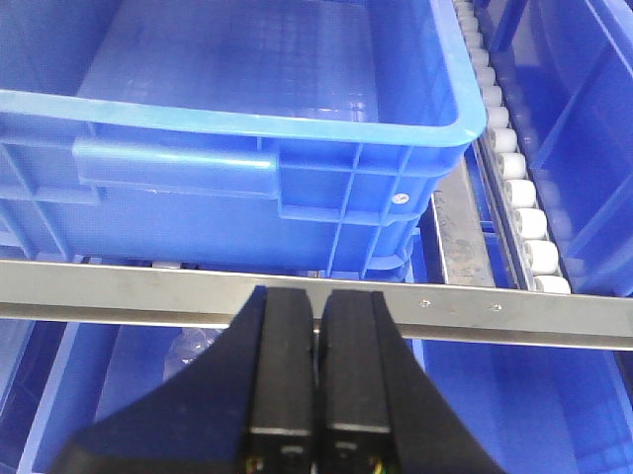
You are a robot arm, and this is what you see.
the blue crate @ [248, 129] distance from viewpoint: 0.242 m
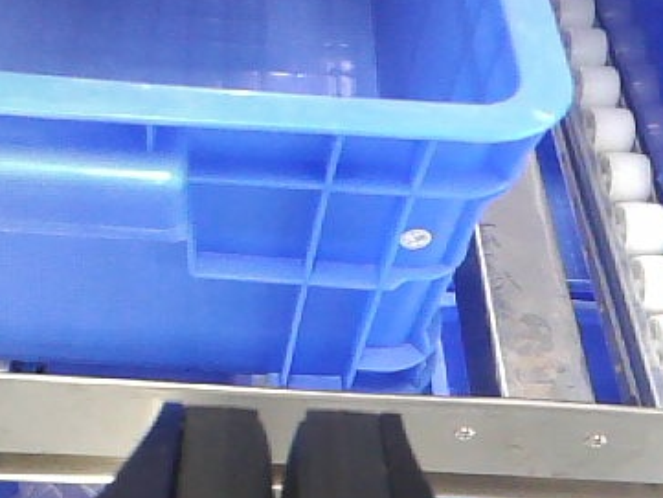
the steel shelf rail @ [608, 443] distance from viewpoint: 0.364 m
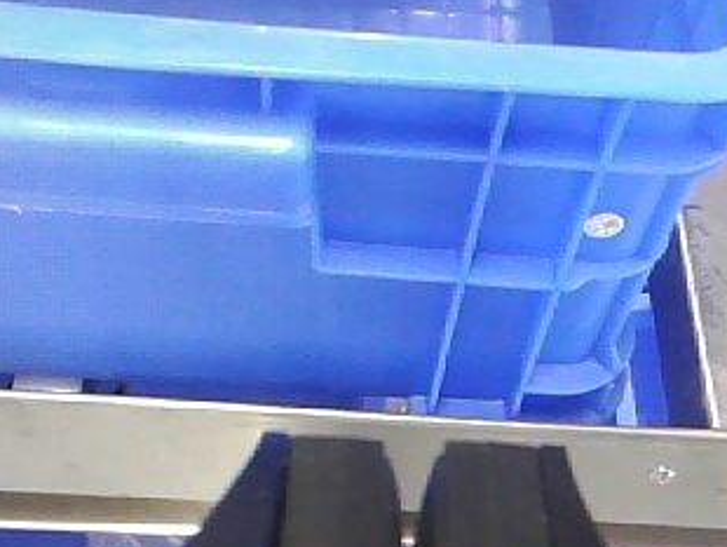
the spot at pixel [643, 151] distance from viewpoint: 0.267 m
